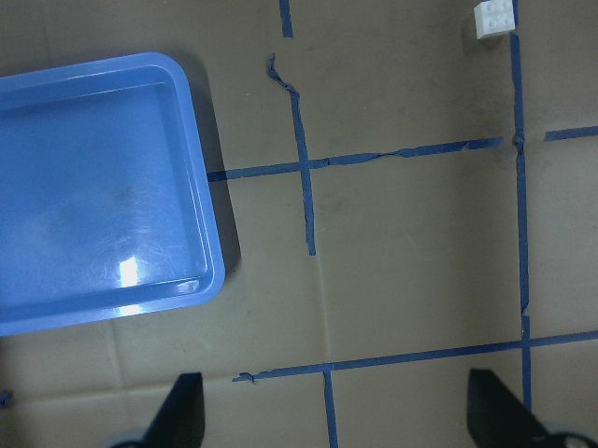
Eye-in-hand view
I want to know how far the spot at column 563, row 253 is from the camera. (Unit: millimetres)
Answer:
Estimated at 494 mm.
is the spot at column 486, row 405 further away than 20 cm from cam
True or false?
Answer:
false
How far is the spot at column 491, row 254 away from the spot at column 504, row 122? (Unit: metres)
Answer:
approx 0.147 m
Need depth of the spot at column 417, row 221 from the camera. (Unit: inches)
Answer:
Its depth is about 19.1 in.
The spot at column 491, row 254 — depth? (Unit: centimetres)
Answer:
Estimated at 49.3 cm.
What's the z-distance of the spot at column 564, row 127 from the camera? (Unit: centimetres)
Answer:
Looks like 47.3 cm.
